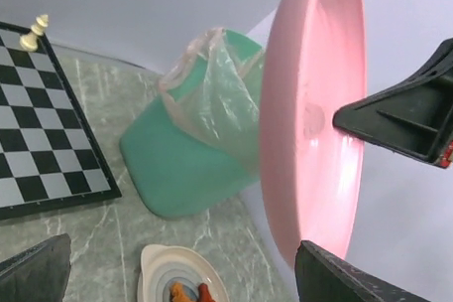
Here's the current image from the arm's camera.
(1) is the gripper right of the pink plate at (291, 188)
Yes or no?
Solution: No.
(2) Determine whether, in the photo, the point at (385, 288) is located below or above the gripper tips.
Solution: Below.
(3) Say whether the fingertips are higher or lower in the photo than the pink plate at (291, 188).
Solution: Lower.
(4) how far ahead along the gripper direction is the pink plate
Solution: 35mm.
